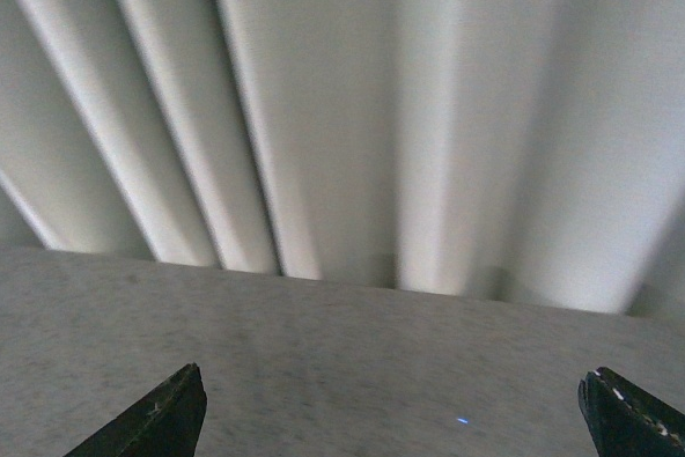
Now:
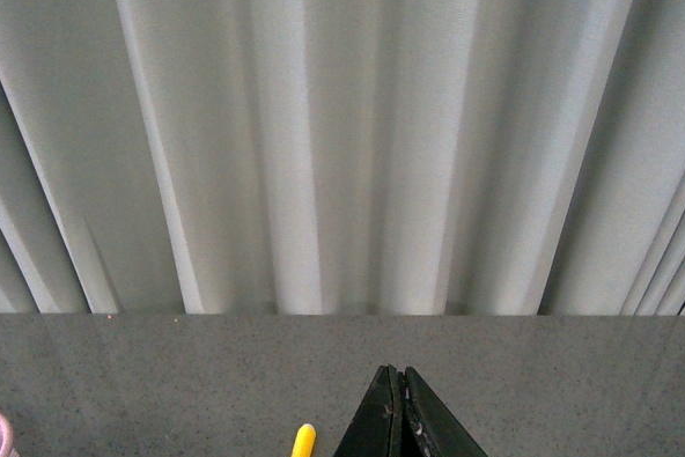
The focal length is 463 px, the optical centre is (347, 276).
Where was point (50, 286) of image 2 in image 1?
[241, 242]
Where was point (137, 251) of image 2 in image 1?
[350, 199]
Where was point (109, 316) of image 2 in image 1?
[313, 282]
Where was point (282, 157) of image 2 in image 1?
[659, 68]
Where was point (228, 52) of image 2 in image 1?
out of view
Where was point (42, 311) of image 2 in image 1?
[228, 268]
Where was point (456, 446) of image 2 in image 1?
on the gripper
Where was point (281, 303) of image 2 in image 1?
[544, 285]
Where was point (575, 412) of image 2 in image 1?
out of view
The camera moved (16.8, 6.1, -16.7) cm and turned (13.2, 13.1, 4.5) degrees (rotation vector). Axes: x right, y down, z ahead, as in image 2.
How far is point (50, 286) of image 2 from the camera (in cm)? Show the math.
Same point in image 1: (241, 242)
Lens distortion: small
Without the rotation = (241, 242) rotated by (-13.2, -13.1, -4.5) degrees = (120, 365)
Parallax in y = 365 − 286 = 79 px
Pixels from centre = 365 − 276 = 89 px
Depth = (focal length × move down − pixels from centre × move ahead) / parallax = (463 × 6.1 − 89 × (-16.7)) / 79 = (2824.3 − (-1486.3)) / 79 = 4310.6 / 79 = 54.6 cm
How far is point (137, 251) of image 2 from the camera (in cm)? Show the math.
Same point in image 1: (350, 199)
Lens distortion: small
Without the rotation = (350, 199) rotated by (-13.2, -13.1, -4.5) degrees = (241, 310)
Parallax in x = 241 − 137 = 104 px
Pixels from centre = 241 − 347 = -106 px
Depth = (focal length × move right − pixels from centre × move ahead) / parallax = (463 × 16.8 − (-106) × (-16.7)) / 104 = (7778.4 − 1770.2) / 104 = 6008.2 / 104 = 57.8 cm
